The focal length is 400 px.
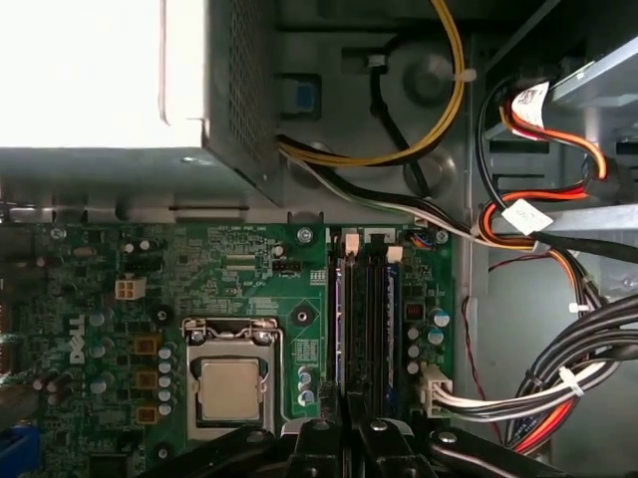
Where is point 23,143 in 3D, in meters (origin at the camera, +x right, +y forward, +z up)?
(-0.052, 0.069, 0.018)

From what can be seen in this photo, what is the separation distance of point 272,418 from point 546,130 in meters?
0.184

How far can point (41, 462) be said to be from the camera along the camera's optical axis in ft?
0.692

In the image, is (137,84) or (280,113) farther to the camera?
(280,113)

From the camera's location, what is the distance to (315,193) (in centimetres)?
21.8

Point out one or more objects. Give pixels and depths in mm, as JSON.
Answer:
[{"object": "CPU socket", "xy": [231, 382], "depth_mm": 205}]

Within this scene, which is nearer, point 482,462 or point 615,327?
point 482,462

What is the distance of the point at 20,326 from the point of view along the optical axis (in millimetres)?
210

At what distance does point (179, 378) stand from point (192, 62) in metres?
0.181

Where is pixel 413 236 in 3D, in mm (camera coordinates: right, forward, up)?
(50, 207, 4)

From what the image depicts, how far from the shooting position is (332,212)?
0.715 ft

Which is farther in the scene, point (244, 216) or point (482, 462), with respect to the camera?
point (244, 216)

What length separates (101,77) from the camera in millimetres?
68

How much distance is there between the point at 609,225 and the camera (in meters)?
0.114

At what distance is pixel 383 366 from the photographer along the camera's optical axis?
198 millimetres

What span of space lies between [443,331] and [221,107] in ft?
0.561

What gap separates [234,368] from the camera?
0.673 ft

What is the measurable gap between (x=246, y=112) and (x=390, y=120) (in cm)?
12.7
